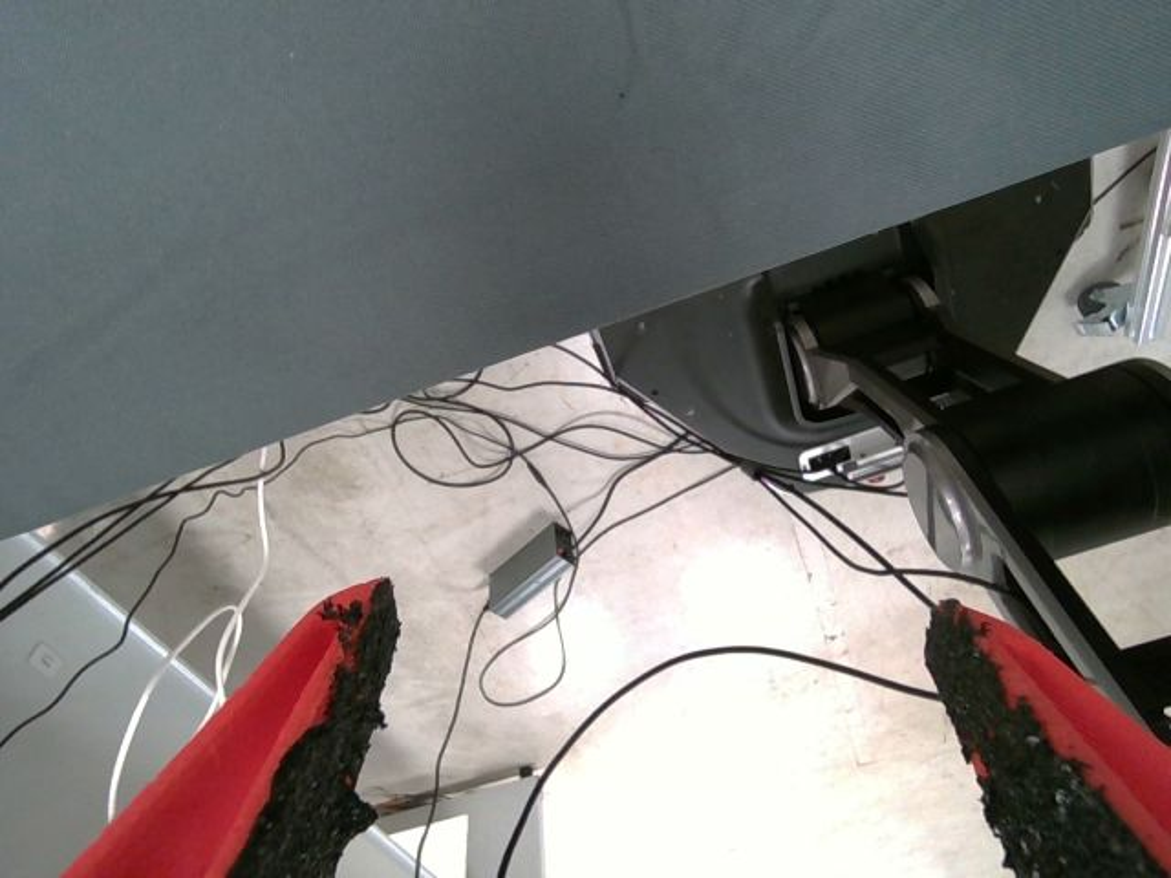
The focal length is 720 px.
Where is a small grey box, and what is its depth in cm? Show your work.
Location: (518, 580)
Edge pixels: (488, 607), (570, 536)
Span in the image = √((570 - 488)² + (607 - 536)²) = 108 px
Real span ≈ 24.2 cm
Distance from the camera = focal length · real span / span in the image = 720 · 24.2 / 108 = 161.3 cm
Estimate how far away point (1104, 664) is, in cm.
38.7
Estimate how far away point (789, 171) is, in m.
0.218
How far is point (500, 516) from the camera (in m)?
1.547
